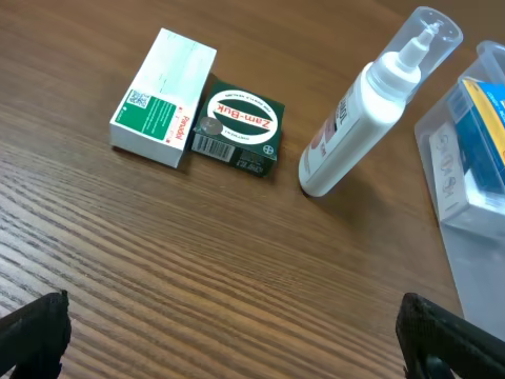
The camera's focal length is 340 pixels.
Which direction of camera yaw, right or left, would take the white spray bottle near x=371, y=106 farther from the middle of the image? left
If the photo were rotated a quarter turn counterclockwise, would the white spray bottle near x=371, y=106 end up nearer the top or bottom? top
